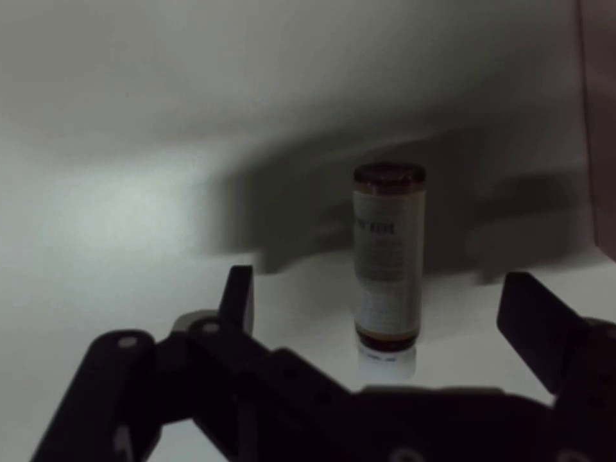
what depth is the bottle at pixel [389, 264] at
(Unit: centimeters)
The camera is 15.6 cm from the bottle at pixel [389, 264].
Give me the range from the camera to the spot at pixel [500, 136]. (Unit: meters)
I'd say 0.165 m.
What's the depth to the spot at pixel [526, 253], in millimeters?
It's roughly 180 mm from the lens.
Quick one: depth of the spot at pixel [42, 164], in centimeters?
I'd say 16.2 cm.
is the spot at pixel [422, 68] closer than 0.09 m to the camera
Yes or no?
no
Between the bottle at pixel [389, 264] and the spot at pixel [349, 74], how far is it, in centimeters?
Just about 6.4 cm.
